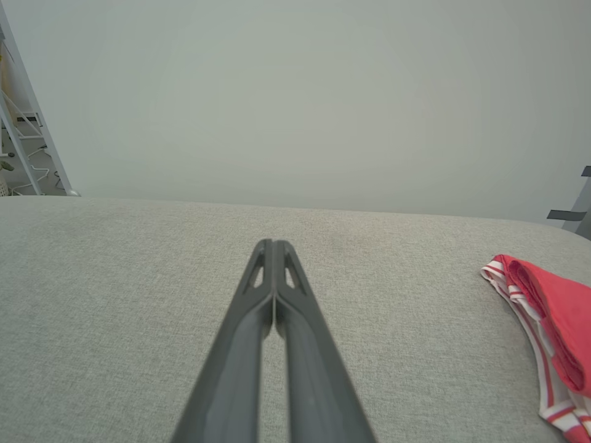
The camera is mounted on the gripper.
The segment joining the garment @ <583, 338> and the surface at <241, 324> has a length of 10.2 inches.
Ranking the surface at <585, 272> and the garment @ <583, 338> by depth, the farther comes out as the surface at <585, 272>.
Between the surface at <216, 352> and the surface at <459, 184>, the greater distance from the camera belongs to the surface at <459, 184>.
